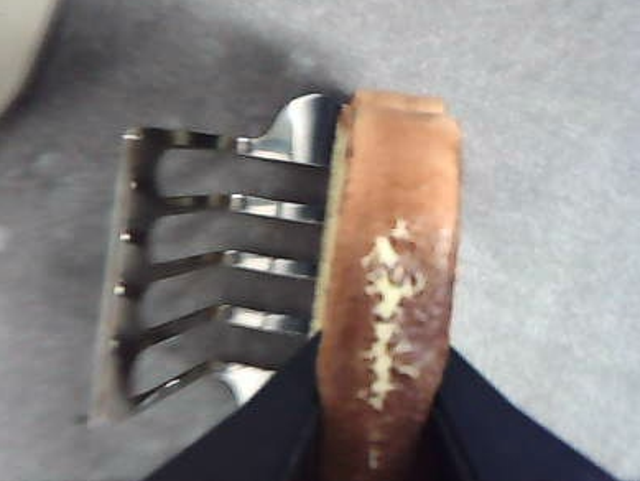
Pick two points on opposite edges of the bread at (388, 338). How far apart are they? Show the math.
Real size ≈ 1.6 cm
Endpoints: (322, 333), (448, 343)
Apparent size = √((448 − 322)² + (343 − 333)²) = 126 px
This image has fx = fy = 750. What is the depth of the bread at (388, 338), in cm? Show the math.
Depth = focal length × real size / apparent size = 750 × 1.6 / 126 = 9.5 cm
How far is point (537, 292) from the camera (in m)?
0.250
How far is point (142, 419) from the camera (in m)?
0.264
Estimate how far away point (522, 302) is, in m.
0.250
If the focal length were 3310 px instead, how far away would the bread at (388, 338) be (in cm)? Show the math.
Depth = focal length × real size / apparent size = 3310 × 1.6 / 126 = 42.0 cm
